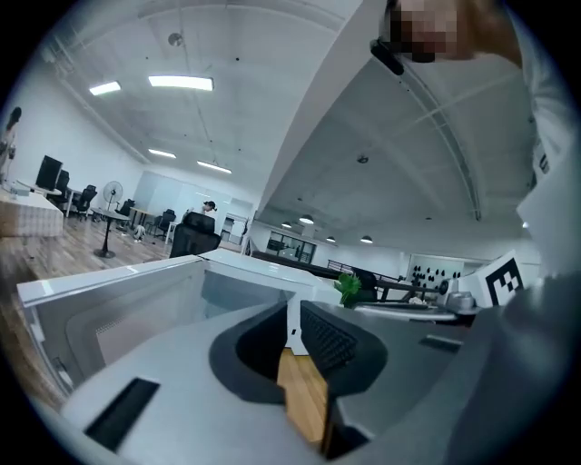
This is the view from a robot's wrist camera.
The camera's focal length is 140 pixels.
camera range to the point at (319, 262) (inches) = 207.7
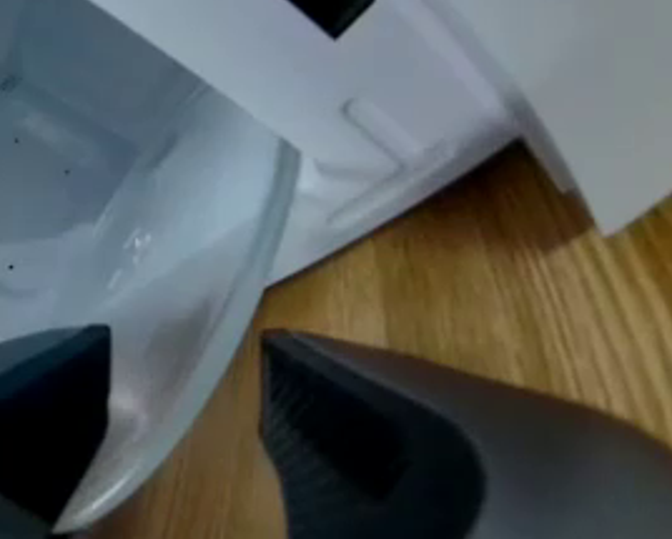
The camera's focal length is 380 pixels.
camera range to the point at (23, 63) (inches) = 9.7
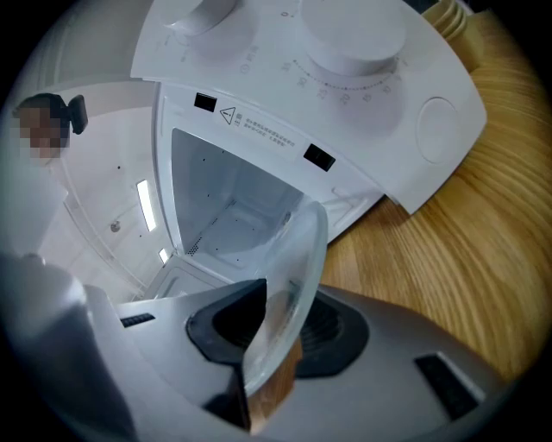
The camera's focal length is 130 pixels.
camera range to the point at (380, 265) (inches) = 3.4
